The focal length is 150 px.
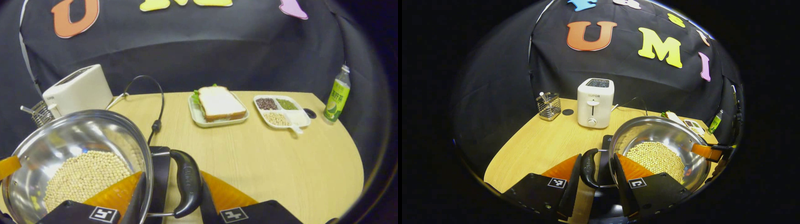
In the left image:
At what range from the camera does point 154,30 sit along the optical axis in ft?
1.616

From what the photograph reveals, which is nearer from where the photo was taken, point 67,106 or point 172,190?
point 172,190

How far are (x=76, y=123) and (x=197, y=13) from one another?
59.7 centimetres

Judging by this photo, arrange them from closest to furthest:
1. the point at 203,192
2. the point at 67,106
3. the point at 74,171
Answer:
1. the point at 203,192
2. the point at 74,171
3. the point at 67,106

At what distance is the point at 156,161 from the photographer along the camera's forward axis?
0.728 ft

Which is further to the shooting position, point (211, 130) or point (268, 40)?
point (268, 40)

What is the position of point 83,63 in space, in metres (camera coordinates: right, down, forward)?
(-0.529, -0.277, 0.503)

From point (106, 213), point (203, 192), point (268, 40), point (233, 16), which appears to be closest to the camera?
point (106, 213)

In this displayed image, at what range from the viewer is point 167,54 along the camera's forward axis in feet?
1.832

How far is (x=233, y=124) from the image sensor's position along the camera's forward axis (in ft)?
1.214

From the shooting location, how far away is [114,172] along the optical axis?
0.179 meters

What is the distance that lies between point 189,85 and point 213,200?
1.968ft

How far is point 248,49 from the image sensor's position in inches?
22.46

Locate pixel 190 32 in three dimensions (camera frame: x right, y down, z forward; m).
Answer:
(-0.019, -0.365, 0.516)

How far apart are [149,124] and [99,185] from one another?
0.236 meters

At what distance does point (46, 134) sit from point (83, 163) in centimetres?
11.3

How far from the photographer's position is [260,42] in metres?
0.551

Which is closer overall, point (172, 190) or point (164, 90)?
point (172, 190)

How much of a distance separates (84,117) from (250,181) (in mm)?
330

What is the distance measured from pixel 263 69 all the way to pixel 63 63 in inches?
39.13

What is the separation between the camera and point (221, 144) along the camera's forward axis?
12.26 inches

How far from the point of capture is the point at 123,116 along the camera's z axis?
18.8 centimetres

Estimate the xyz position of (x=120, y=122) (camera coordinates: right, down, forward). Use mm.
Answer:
(-115, 17, 191)
